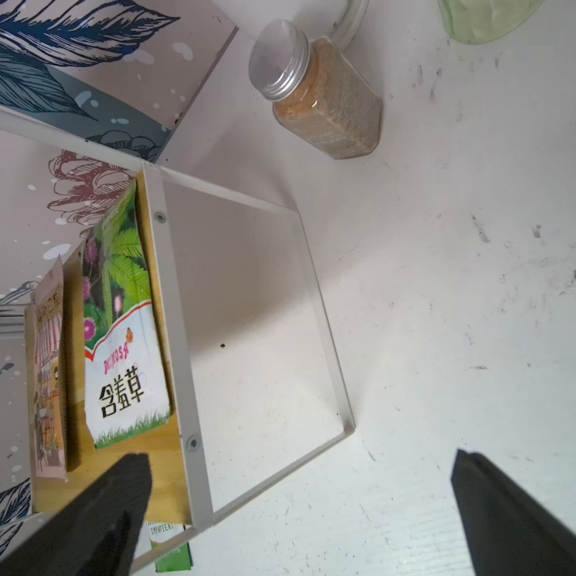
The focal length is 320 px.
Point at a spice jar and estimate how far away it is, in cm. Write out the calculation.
Pixel: (325, 101)
Edge pixels: (262, 31), (367, 153)
Size in pixels = sqrt((367 - 262)^2 + (153 - 31)^2) = 161 px
Real size ≈ 11.8 cm
Depth = focal length * real size / size in pixels = 320 * 11.8 / 161 = 23.5 cm
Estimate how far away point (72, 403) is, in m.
0.259
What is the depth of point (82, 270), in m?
0.255
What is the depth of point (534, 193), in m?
0.215
